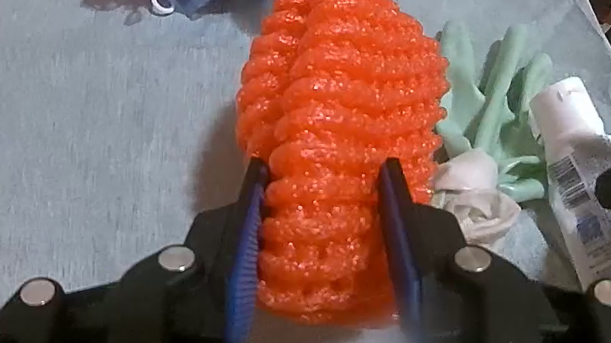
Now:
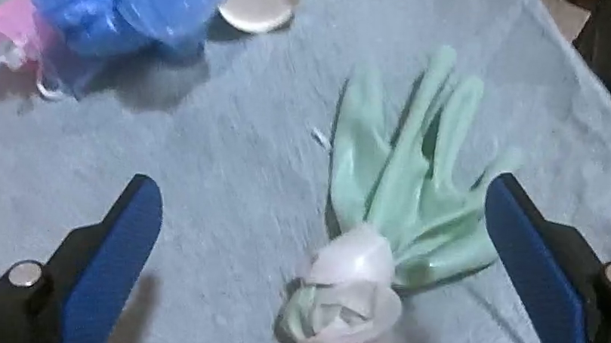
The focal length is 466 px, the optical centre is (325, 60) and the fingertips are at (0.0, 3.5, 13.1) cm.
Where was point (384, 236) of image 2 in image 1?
[494, 161]
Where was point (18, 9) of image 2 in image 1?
out of view
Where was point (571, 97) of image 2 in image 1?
[607, 83]
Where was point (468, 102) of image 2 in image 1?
[544, 73]
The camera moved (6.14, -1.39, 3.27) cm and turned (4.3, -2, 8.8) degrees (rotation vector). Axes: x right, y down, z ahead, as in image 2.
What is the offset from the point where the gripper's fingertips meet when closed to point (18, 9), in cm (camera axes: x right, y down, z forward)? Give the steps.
Same point in image 1: out of view, so can't triangulate
Depth by eye ≈ 19.9 cm
Right of the camera ≈ -15.7 cm
Down from the camera ≈ -2.6 cm
Offset = (right, down, depth) - fingertips = (-15.7, -2.6, 19.9) - (0.0, 3.5, 13.1) = (-15.7, -6.1, 6.8) cm
Between the fingers? no
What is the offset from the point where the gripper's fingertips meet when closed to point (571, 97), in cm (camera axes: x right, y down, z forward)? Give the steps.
Same point in image 1: (607, 83)
Lens distortion: too large to triangulate
Depth by eye ≈ 21.3 cm
Right of the camera ≈ 12.5 cm
Down from the camera ≈ 1.9 cm
Offset = (right, down, depth) - fingertips = (12.5, 1.9, 21.3) - (0.0, 3.5, 13.1) = (12.5, -1.6, 8.2) cm
Between the fingers? no
